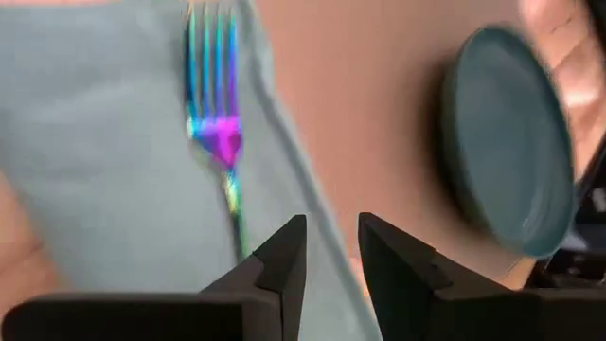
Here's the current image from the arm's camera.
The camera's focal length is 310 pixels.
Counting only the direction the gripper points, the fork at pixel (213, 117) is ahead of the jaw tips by 0.058 m.
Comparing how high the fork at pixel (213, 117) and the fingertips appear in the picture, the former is higher.
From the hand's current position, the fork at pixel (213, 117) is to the left.
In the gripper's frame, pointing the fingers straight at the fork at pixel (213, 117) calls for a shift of 0.057 m left and 0.029 m up.
